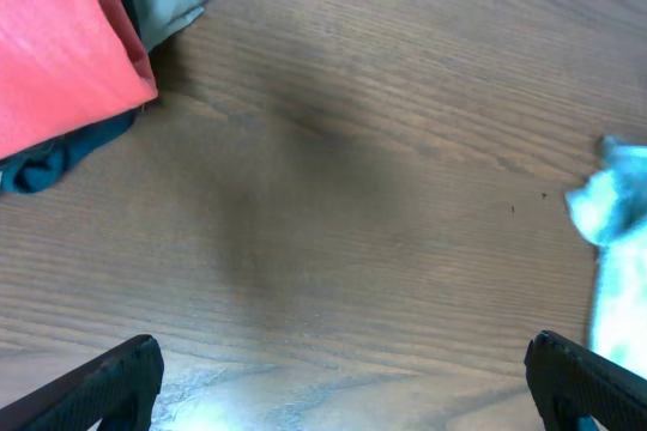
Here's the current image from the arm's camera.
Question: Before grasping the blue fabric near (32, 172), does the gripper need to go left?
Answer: yep

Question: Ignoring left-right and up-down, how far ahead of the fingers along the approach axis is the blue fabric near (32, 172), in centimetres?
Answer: 16.1 centimetres

